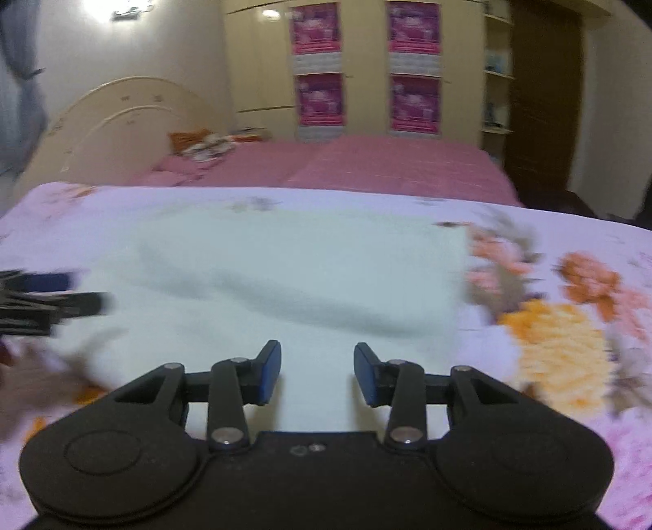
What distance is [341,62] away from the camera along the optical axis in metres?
1.871

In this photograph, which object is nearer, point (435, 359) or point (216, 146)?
point (435, 359)

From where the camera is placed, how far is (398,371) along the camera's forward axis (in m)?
0.092

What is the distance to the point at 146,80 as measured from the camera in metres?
1.297

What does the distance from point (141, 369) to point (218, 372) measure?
0.144 metres

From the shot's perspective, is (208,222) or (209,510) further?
(208,222)

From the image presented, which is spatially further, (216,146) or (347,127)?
(347,127)

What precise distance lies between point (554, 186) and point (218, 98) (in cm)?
328.3

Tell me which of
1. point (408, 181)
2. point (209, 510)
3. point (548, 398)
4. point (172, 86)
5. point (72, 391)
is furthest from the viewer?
point (172, 86)

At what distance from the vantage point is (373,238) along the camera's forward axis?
0.939 ft

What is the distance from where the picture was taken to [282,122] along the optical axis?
2281 mm

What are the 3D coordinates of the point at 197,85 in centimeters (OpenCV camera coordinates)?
(-90.5, -141.6, 177.1)

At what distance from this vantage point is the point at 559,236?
278mm

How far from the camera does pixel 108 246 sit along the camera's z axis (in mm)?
333

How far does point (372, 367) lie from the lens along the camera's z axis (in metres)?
0.099

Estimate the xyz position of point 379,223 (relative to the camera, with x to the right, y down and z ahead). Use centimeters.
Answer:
(6.2, -5.7, 31.0)

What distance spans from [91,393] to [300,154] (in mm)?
1618

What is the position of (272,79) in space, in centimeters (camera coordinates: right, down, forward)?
(-39.3, -161.1, 206.7)

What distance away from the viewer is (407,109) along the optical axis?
1975mm

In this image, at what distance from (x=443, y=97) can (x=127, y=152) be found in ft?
7.095

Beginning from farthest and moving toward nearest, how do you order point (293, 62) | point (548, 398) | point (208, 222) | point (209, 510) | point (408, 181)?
point (293, 62) → point (408, 181) → point (208, 222) → point (548, 398) → point (209, 510)

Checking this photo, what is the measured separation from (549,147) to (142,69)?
3420mm

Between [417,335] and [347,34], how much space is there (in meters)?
2.394
